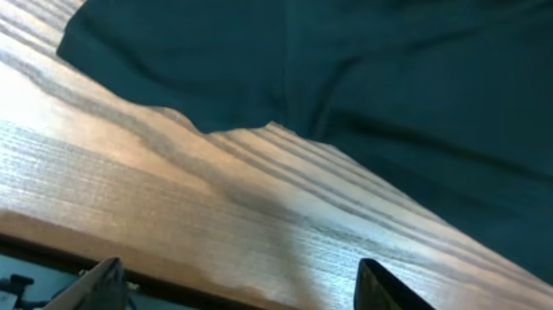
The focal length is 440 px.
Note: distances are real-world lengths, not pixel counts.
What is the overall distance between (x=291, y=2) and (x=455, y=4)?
12.4 cm

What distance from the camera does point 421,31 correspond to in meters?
0.316

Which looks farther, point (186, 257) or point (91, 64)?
point (186, 257)

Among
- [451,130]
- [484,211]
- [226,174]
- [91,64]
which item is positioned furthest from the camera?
[484,211]

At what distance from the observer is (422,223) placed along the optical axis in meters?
0.389

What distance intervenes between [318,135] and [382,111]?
0.053 meters

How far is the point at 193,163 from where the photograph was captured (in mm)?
315

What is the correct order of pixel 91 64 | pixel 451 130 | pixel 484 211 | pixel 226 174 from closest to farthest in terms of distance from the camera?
pixel 91 64
pixel 226 174
pixel 451 130
pixel 484 211

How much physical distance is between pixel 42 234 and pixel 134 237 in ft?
0.217

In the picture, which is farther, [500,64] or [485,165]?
[485,165]

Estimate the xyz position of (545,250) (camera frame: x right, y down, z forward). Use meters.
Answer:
(0.253, 0.090, 0.434)

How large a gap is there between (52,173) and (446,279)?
35.3cm

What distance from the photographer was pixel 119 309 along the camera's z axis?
0.092m

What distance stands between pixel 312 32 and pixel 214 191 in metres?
0.136

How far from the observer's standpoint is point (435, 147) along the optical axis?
0.360 meters

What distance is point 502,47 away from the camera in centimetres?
33.8

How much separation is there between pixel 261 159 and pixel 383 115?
0.099 metres

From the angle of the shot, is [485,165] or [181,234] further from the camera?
[485,165]

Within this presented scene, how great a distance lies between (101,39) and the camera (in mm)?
256

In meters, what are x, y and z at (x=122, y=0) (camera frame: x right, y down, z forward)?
(-0.093, -0.093, 0.250)

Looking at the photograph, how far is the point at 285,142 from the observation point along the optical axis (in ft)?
1.072

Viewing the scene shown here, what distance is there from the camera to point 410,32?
0.314m

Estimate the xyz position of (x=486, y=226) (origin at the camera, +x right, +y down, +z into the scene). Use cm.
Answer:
(18.6, 6.3, 40.5)
